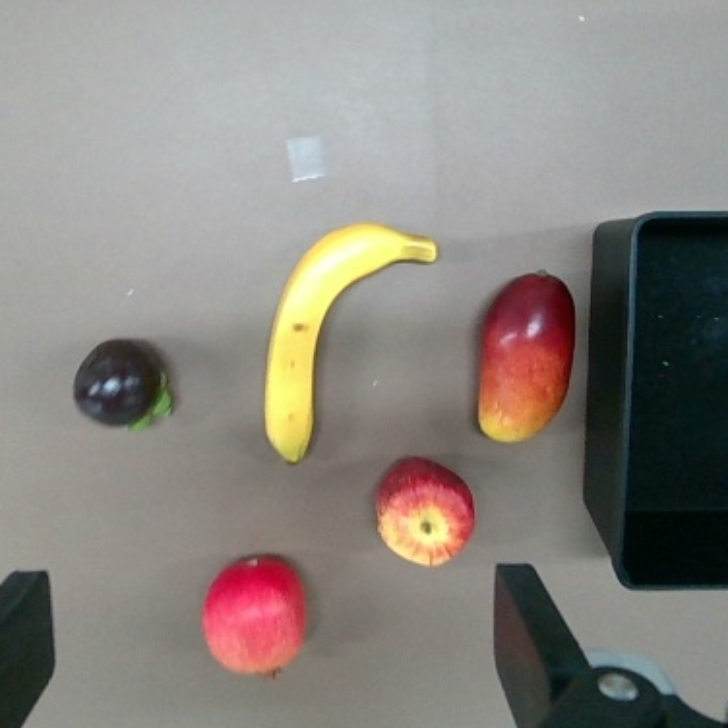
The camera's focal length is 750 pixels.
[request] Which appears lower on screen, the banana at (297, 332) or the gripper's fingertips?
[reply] the gripper's fingertips
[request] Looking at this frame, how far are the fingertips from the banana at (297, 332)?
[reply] ~0.360 metres
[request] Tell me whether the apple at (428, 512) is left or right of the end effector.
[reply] right
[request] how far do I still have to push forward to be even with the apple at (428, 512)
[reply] ~0.339 metres
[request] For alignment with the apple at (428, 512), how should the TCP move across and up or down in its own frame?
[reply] 0.080 metres to the right, 0.112 metres down
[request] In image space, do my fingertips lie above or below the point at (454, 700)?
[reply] above
